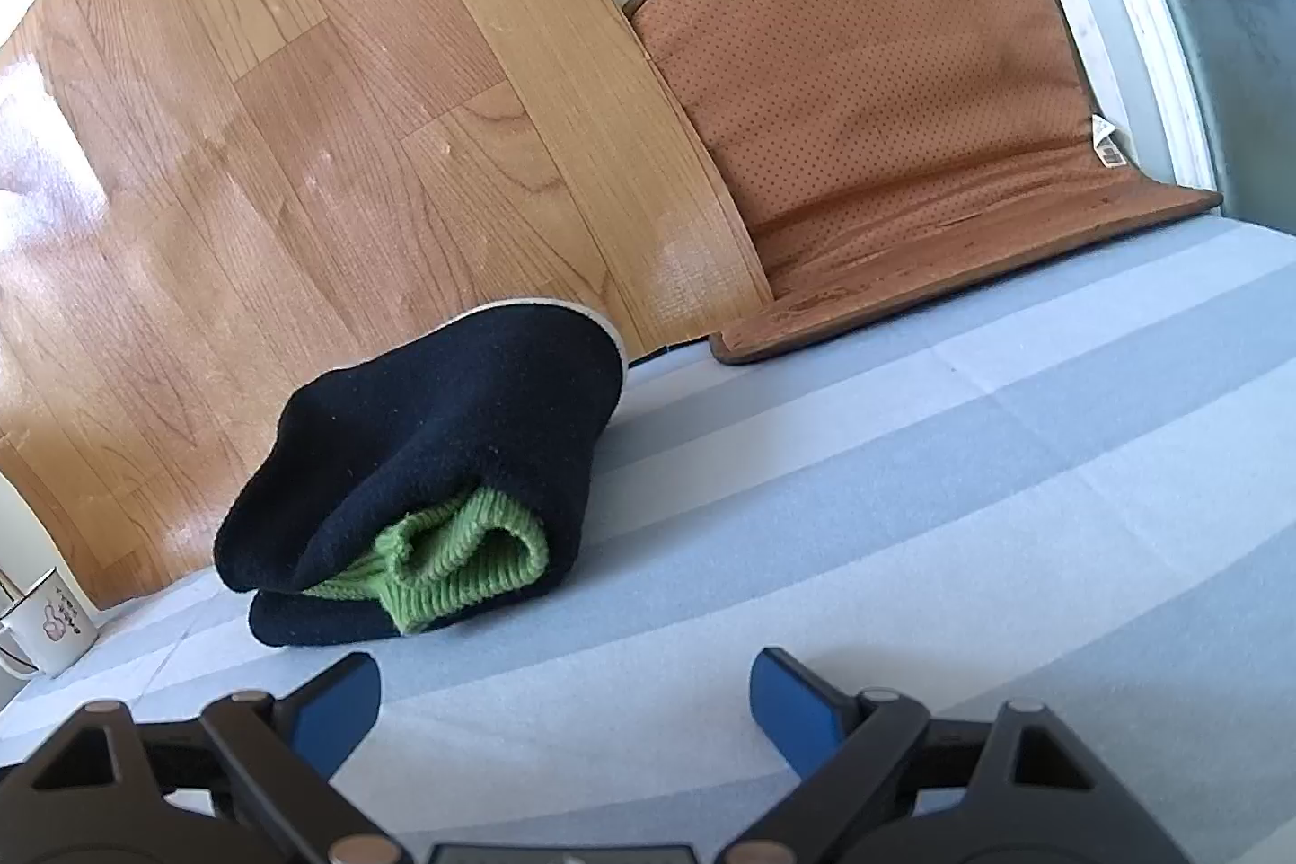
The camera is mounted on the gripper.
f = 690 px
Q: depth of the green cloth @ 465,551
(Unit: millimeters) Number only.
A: 239
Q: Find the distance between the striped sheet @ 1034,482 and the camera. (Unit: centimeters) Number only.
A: 17.8
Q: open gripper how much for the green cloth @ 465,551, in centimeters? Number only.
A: 4.0
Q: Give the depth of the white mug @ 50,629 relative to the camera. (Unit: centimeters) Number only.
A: 54.5
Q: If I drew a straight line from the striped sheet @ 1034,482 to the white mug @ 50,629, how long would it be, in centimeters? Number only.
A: 77.5
